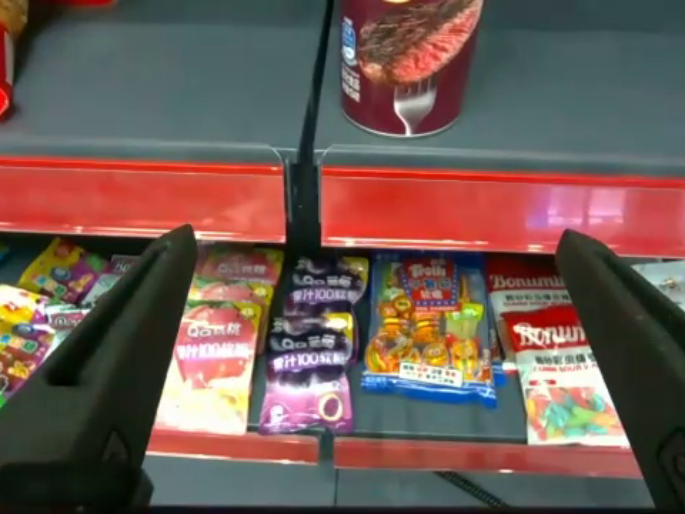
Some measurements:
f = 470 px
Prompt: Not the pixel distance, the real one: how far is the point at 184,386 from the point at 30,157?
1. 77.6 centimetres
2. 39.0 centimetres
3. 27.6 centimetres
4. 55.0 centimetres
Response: 2

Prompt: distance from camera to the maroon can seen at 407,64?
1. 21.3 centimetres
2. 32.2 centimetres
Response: 1

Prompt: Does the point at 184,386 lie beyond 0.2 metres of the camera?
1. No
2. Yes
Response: 2

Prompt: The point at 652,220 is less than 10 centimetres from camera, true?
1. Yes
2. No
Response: 2

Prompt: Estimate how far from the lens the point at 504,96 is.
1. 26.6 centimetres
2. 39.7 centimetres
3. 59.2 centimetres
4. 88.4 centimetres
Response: 1

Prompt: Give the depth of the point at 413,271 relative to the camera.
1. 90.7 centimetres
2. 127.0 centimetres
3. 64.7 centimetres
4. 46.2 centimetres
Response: 3

